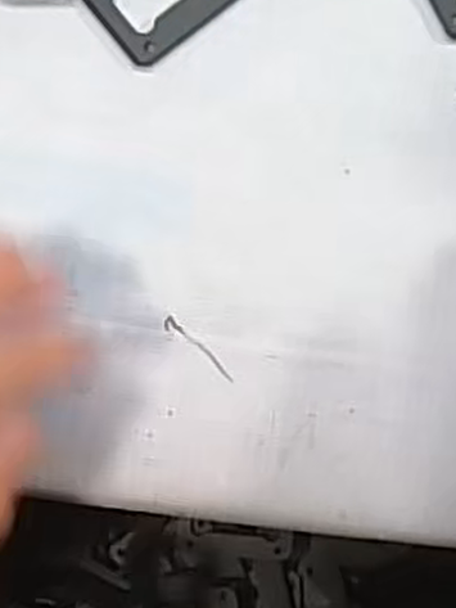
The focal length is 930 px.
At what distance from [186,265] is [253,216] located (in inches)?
0.98

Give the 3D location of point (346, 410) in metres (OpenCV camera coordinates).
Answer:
(0.036, 0.032, 0.282)

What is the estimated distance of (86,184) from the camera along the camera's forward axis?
0.908ft

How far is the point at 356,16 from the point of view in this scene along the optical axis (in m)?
0.28

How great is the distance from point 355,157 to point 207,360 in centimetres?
7.6

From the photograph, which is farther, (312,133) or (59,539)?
(59,539)

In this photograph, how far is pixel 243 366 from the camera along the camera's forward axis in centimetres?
28.0

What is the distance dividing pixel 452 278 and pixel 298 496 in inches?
3.17

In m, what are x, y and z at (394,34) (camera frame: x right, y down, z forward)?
(0.052, -0.083, 0.282)

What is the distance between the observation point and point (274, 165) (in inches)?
11.03

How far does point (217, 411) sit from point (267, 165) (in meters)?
0.07

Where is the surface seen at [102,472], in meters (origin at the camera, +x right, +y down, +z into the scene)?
(-0.037, 0.049, 0.280)

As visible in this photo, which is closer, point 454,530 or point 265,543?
point 454,530

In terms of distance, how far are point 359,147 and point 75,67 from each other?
0.290 ft

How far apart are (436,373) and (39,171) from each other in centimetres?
13.3

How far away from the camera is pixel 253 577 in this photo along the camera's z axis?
42.7 centimetres

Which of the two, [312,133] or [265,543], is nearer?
[312,133]

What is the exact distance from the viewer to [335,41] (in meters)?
0.28

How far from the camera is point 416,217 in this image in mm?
280

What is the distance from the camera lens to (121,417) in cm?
27.9

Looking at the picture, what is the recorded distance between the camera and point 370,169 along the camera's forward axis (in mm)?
281
